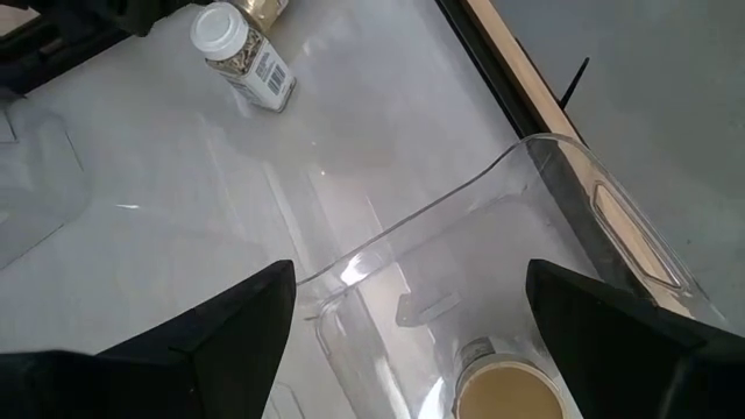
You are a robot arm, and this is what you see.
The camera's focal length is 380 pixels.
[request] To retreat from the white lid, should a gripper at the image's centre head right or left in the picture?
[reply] Right
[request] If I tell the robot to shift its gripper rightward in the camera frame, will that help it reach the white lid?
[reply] No
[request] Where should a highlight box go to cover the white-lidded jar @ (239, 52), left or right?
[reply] Left
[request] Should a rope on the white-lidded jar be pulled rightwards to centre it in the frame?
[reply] Yes
